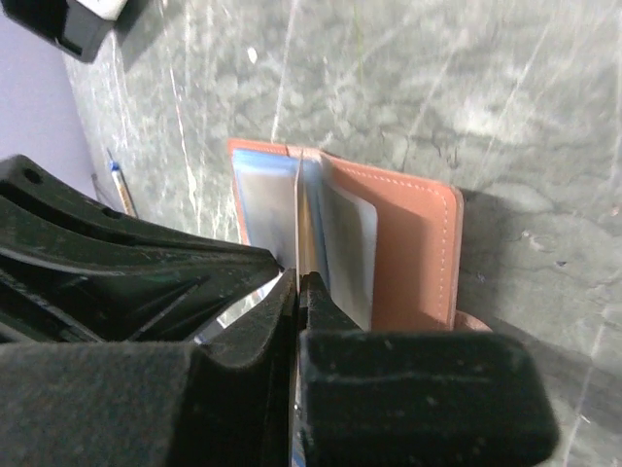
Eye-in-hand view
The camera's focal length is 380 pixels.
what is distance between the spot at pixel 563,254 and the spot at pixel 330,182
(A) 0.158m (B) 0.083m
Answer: B
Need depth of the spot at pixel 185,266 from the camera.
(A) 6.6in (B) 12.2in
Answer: A
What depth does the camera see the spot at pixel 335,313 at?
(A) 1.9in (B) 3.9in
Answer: B
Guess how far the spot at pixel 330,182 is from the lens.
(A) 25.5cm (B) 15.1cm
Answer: B
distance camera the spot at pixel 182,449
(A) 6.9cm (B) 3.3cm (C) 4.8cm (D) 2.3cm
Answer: B
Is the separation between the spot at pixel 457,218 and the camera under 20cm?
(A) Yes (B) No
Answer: A
